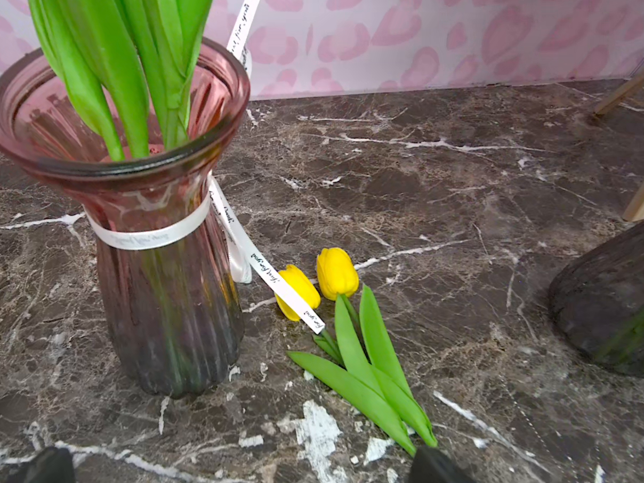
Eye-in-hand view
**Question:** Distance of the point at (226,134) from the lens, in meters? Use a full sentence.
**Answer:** The range from the camera to the point at (226,134) is 0.122 m.

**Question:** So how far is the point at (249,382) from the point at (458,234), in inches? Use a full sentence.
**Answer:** The 3D distance between the point at (249,382) and the point at (458,234) comes to 10.8 in.

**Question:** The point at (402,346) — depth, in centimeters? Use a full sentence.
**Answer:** Seen from the camera, the point at (402,346) lies at a depth of 33.3 cm.

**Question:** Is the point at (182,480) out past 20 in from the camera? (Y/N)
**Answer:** N

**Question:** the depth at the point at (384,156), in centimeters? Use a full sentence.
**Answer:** Measured from the camera, the point at (384,156) is 49.6 cm away.

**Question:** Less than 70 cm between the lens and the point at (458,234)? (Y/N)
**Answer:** Y

